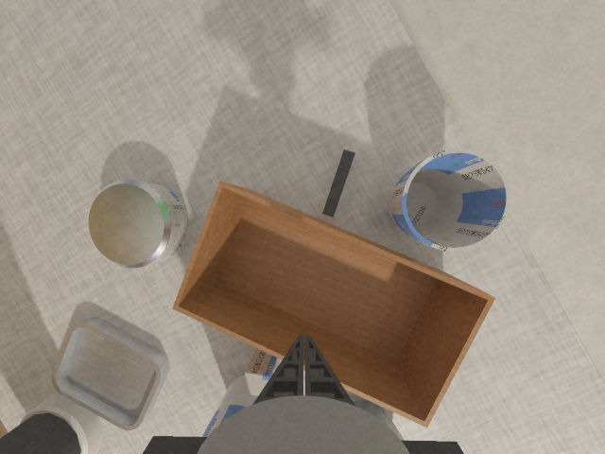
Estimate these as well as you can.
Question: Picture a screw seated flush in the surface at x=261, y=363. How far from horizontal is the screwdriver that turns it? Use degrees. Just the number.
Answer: 0

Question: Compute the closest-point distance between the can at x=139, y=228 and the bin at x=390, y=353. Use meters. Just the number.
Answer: 0.045

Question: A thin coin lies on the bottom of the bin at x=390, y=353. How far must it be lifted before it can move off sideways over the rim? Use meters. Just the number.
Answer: 0.066

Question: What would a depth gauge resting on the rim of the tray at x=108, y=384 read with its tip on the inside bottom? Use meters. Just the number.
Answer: 0.010

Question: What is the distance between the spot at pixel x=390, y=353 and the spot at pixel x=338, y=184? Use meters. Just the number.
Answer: 0.177

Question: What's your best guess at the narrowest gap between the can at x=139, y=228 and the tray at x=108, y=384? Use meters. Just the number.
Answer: 0.087

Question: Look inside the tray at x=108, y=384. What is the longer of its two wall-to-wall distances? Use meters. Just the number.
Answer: 0.107

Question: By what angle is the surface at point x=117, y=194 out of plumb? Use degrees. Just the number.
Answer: 90

